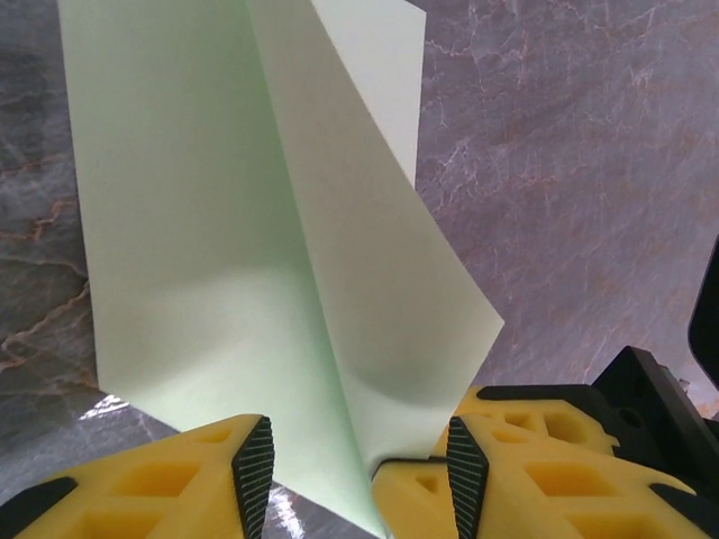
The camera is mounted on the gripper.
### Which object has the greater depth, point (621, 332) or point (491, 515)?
point (621, 332)

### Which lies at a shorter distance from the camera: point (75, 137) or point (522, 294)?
point (75, 137)

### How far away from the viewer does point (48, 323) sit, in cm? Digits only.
8.8

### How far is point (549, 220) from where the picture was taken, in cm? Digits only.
21.6

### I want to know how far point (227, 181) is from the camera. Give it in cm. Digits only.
10.4

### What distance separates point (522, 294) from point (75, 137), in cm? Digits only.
19.4

